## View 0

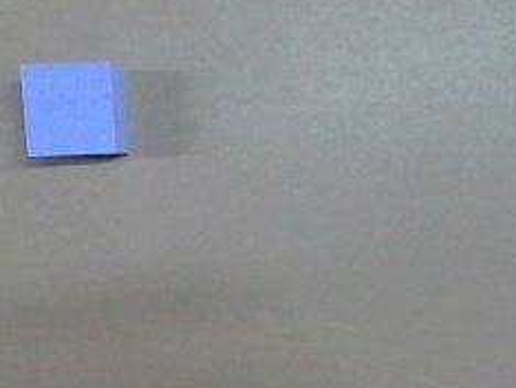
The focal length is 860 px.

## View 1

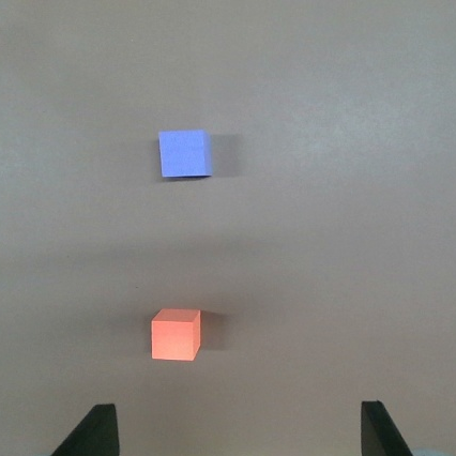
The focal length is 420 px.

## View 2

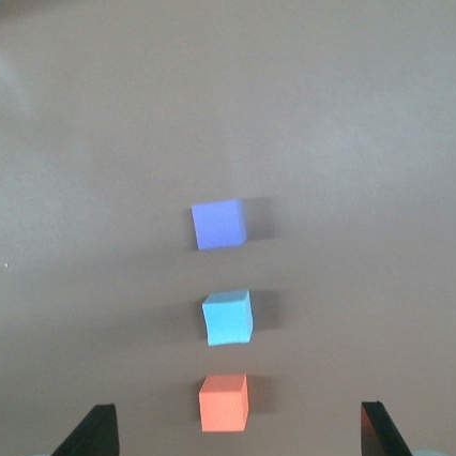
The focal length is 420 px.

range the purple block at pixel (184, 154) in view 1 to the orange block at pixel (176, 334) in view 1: 26 centimetres
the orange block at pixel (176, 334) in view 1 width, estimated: 8 centimetres
